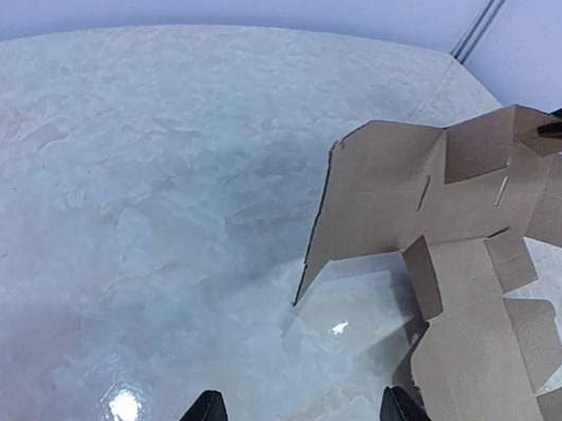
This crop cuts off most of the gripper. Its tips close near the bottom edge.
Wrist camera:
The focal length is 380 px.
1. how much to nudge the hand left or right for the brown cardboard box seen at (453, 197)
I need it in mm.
121 millimeters right to line up with the brown cardboard box seen at (453, 197).
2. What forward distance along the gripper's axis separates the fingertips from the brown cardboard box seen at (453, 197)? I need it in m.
Looks like 0.192 meters.
